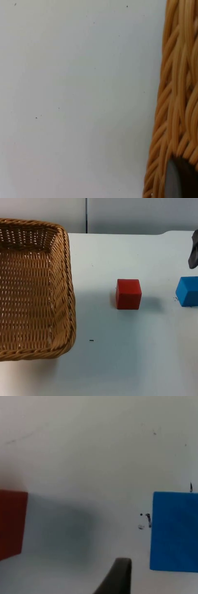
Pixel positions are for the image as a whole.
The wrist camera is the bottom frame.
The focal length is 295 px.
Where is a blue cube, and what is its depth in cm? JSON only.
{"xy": [190, 531], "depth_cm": 18.5}
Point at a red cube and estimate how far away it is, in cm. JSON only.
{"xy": [4, 524], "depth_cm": 20.8}
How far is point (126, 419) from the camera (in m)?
0.25
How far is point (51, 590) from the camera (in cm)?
23.8
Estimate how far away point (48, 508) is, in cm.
24.3
